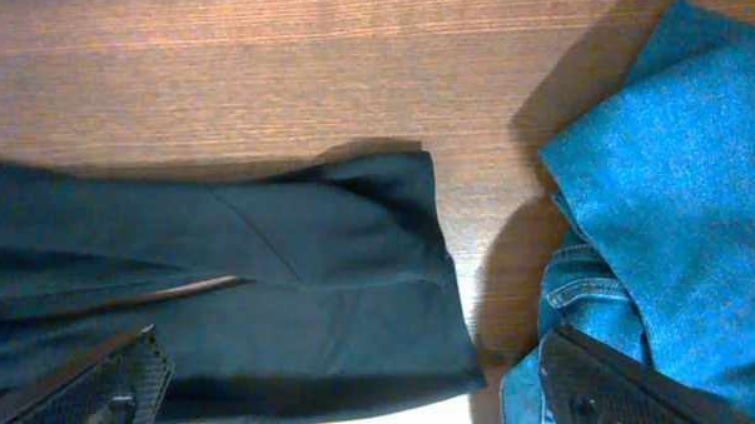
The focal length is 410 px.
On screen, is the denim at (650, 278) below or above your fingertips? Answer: Above
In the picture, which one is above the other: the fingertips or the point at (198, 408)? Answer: The fingertips
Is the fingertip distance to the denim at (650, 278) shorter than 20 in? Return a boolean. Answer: True
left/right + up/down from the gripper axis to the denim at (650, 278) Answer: Right: 7.4 in, then down: 3.2 in
